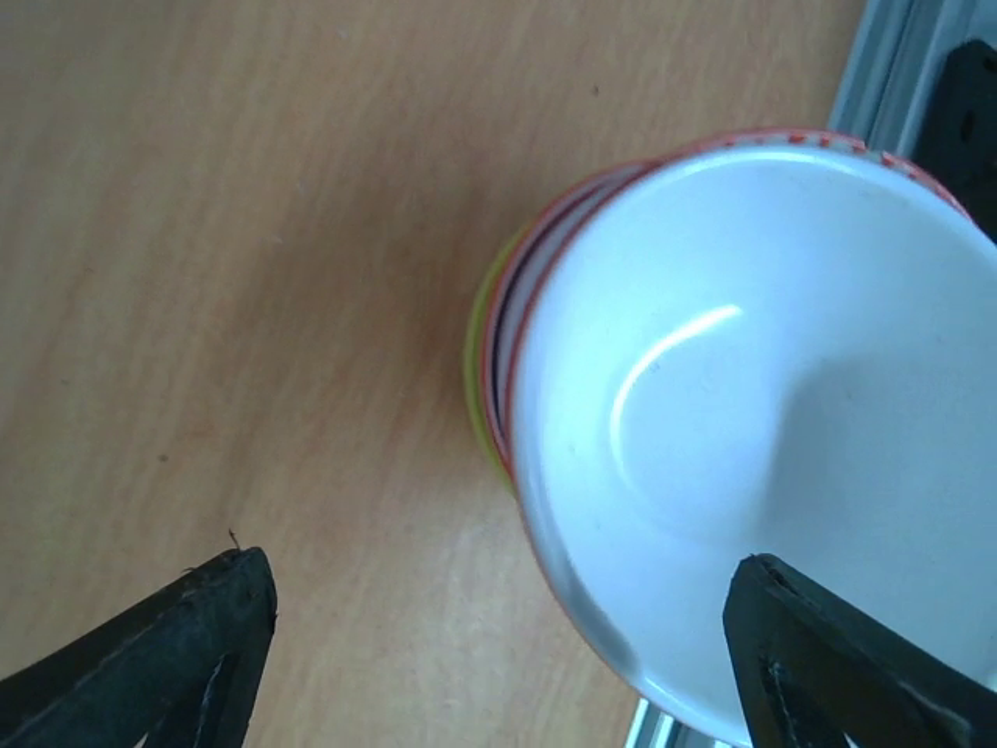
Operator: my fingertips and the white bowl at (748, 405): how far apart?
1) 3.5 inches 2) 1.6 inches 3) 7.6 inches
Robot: 1
